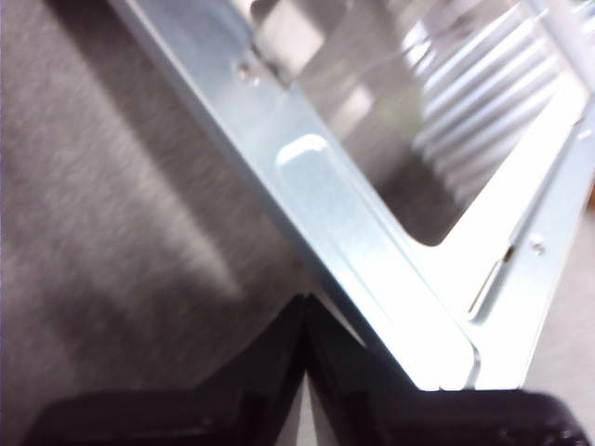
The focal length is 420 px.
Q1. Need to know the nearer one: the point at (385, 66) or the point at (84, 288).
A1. The point at (84, 288)

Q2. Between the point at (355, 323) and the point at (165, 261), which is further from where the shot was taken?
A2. The point at (165, 261)

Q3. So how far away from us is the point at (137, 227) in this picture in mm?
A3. 127 millimeters

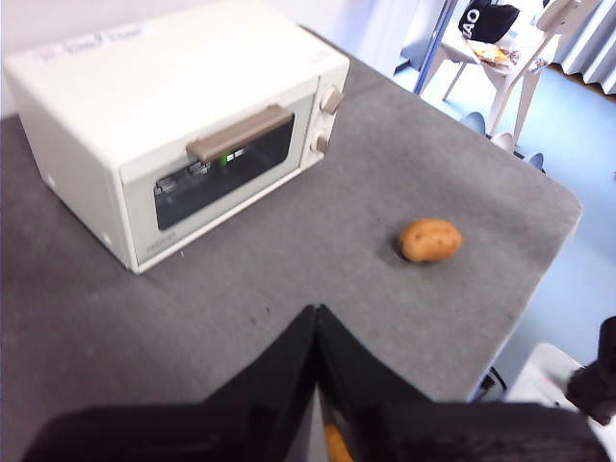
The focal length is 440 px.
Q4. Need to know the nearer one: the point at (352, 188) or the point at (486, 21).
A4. The point at (352, 188)

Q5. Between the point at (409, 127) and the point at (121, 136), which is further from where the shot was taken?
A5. The point at (409, 127)

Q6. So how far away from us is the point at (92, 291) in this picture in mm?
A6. 537 millimeters

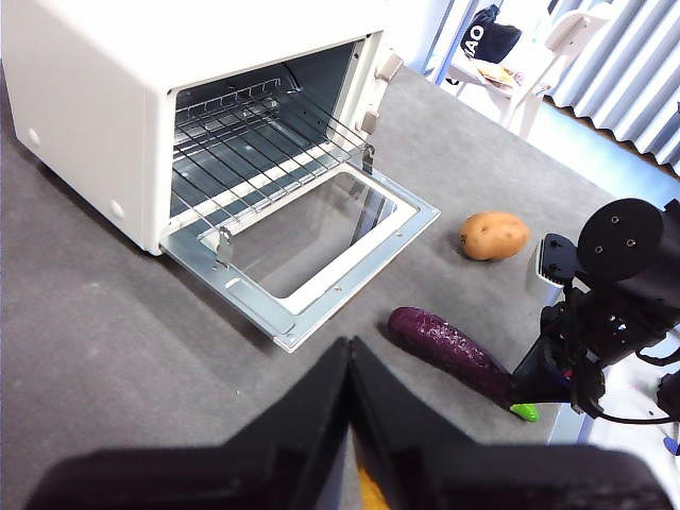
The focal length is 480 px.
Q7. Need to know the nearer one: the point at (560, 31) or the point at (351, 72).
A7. The point at (351, 72)

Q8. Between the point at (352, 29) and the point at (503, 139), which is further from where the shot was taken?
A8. The point at (503, 139)

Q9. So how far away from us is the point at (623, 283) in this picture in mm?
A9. 340 millimeters

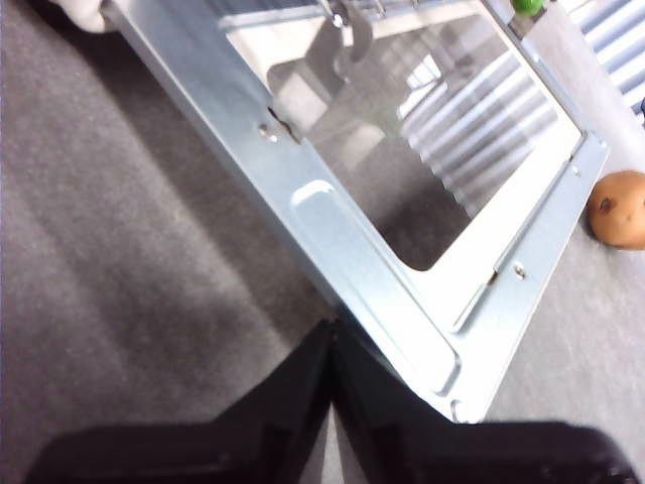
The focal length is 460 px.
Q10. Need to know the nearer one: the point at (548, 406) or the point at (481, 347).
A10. The point at (481, 347)

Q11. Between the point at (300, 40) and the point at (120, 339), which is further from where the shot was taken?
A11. The point at (300, 40)

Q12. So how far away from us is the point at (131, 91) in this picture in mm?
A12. 170 millimeters

